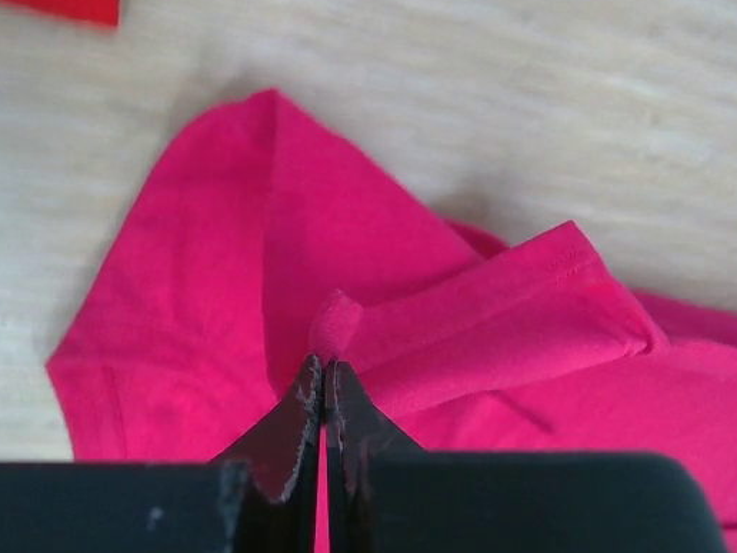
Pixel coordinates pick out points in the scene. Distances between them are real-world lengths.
* **the spot at pixel column 59, row 360 to the spot at pixel column 367, row 22 dist:** 0.19 metres
* **farthest of the spot at pixel column 59, row 360 and the spot at pixel column 603, row 520:** the spot at pixel column 59, row 360
* **the spot at pixel column 367, row 22 depth from viewpoint:** 0.23 metres
